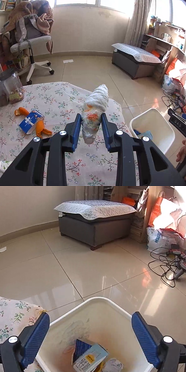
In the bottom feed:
Please tell me the depth of the carton at pixel (x=89, y=358) as seen from the camera.
Answer: It's about 320 mm away.
How far from the carton at pixel (x=89, y=358) is the bin at pixel (x=59, y=321)?
Answer: Just about 159 mm.
Which would the camera see as farther away: the point at (x=55, y=303) or the bin at pixel (x=59, y=321)?
Answer: My answer is the point at (x=55, y=303).
What is the depth value of the crumpled paper ball at pixel (x=113, y=368)?
Answer: Estimated at 332 mm.
Estimate depth: the point at (x=126, y=252).
Answer: 1073 mm, roughly.
Which object, the point at (x=91, y=293) or the point at (x=30, y=323), has more distance to the camera?
Answer: The point at (x=91, y=293) is farther.
Let me check the distance from the point at (x=158, y=303) to the crumpled paper ball at pixel (x=113, y=368).
Answer: 461 mm or so.
Depth check: which is nearer the camera, the point at (x=158, y=303) or the point at (x=61, y=343)?
Answer: The nearer one is the point at (x=61, y=343).
